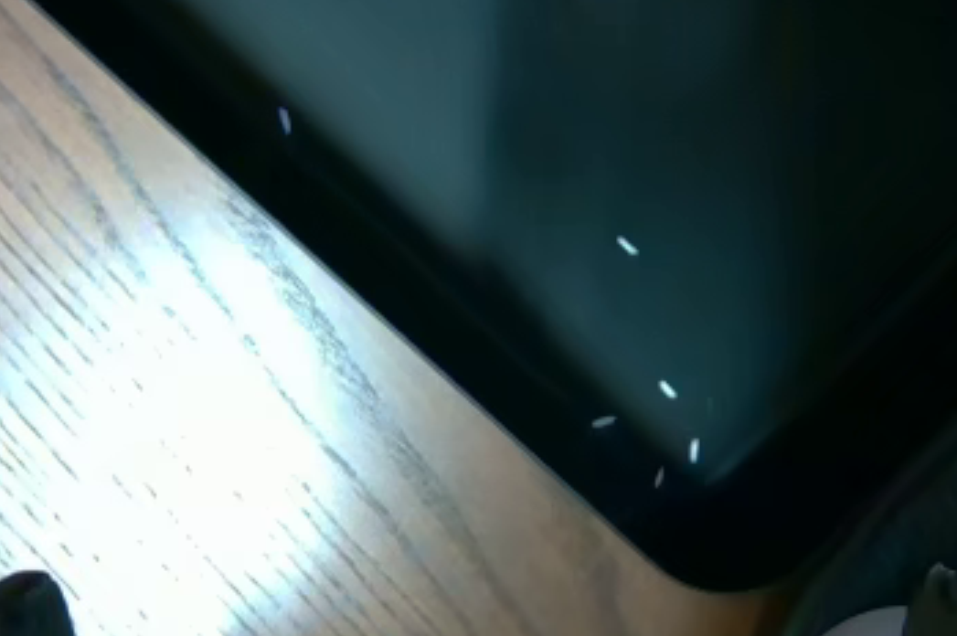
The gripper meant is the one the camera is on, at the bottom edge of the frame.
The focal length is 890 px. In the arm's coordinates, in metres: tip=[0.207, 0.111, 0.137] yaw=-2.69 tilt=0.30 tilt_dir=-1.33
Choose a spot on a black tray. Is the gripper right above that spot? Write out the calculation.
Black tray: at (719, 94)
Where the gripper would land: (456, 342)
Gap right in the picture ≈ 0.069 m
Gap up in the picture ≈ 0.063 m
Picture right, in the arm's axes = (cos(yaw), sin(yaw)) = (cos(-2.69), sin(-2.69)) = (-0.900, -0.436)
Picture up, in the arm's axes = (-sin(yaw), cos(yaw)) = (0.436, -0.900)
Move = gap right * picture right + gap up * picture up = 0.069 * (-0.900, -0.436) + 0.063 * (0.436, -0.900) = (-0.035, -0.087) m
New position = tip + move = (0.207, 0.111) + (-0.035, -0.087) = (0.172, 0.024) m
Distance to move = sqrt((-0.035)^2 + (-0.087)^2) = 0.094 m
Lined up (within 0.02 m)? 0.094 >= 0.02, so no
